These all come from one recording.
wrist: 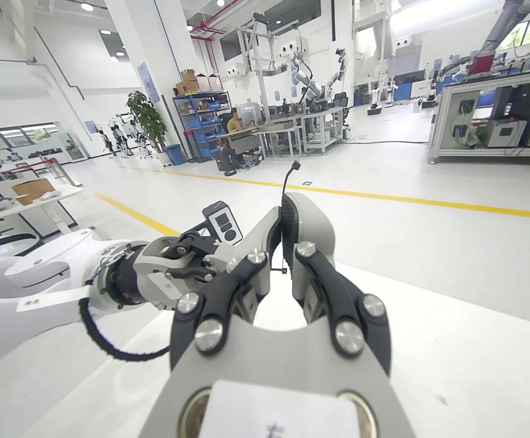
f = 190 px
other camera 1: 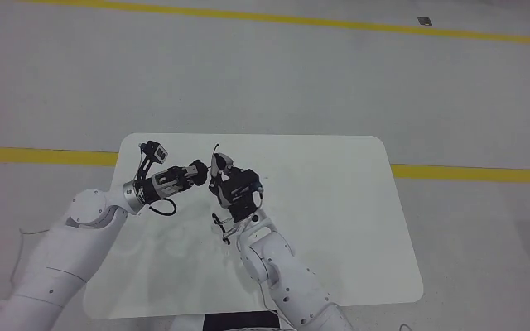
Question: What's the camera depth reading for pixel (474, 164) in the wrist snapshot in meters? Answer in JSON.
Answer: {"answer_m": 2.29}

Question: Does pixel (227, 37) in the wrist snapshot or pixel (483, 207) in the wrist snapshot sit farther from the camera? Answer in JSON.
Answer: {"answer": "pixel (227, 37) in the wrist snapshot"}

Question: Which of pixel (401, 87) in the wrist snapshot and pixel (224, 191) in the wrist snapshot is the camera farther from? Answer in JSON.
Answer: {"answer": "pixel (401, 87) in the wrist snapshot"}

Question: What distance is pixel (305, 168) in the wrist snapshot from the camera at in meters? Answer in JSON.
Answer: {"answer_m": 3.26}

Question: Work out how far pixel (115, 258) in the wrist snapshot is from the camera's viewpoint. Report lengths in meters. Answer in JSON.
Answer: {"answer_m": 0.19}

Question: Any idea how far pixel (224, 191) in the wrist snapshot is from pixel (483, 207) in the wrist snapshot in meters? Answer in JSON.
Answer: {"answer_m": 2.98}

